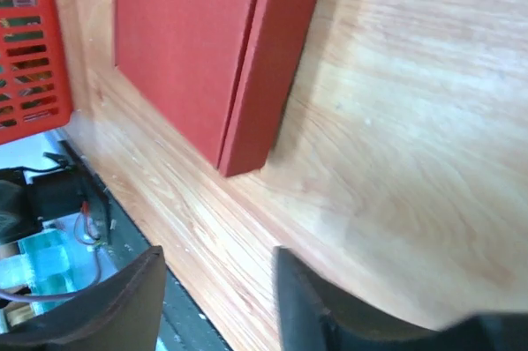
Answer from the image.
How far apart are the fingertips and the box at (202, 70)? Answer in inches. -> About 3.0 in.
